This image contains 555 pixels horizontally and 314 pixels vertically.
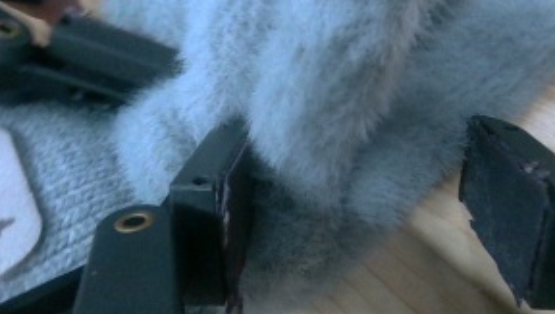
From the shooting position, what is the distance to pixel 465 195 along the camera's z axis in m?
0.093

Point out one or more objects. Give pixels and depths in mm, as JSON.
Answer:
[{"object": "fur", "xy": [338, 43], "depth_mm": 74}]

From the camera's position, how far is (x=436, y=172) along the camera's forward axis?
3.65 inches

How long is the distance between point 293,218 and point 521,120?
0.057m

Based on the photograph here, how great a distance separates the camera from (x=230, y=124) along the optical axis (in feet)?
0.293

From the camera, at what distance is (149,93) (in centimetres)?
9.2

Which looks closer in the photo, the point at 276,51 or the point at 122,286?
the point at 122,286

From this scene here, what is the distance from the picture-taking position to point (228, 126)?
0.089 meters

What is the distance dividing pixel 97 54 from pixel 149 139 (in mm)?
20

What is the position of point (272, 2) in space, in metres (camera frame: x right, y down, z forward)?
(-0.001, -0.031, 0.082)

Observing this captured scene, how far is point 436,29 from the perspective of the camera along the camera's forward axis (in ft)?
0.320

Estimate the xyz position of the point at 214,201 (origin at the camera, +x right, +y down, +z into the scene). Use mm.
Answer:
(-10, 7, 68)

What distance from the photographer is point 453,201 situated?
0.095 metres

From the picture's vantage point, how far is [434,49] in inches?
3.81

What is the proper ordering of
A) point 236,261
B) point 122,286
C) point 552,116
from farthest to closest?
1. point 552,116
2. point 236,261
3. point 122,286

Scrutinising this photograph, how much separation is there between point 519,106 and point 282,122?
0.057 metres

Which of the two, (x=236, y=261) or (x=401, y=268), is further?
(x=401, y=268)

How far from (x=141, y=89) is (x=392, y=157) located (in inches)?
2.22
